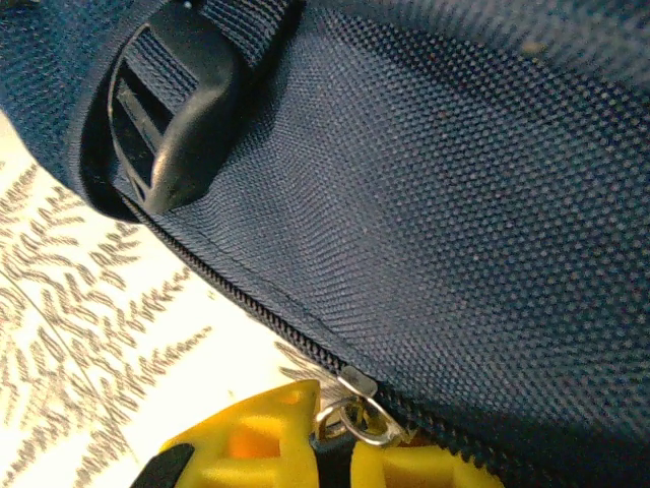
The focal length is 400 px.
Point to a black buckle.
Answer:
(174, 122)

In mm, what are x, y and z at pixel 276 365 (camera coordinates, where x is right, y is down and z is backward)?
(-14, 32, -105)

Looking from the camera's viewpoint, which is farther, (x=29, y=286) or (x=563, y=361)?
(x=29, y=286)

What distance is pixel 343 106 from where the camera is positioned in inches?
2.70

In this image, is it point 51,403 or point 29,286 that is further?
point 29,286

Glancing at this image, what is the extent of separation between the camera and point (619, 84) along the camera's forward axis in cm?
5.0

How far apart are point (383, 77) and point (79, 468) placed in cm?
11.3

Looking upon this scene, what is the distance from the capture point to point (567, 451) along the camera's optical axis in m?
0.061

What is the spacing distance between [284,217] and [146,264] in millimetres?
67

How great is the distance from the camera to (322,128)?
0.072m

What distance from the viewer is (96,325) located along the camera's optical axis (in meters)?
0.117

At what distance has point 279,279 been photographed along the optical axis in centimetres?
8.8

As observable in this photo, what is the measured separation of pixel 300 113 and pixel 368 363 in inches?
1.99

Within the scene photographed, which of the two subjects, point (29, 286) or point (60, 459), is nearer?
point (60, 459)

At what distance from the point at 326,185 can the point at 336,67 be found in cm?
2.1

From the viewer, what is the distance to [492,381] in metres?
0.065

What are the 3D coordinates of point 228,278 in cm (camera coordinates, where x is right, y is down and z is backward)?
(-2.4, 0.8, -9.6)

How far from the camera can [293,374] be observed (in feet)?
0.339
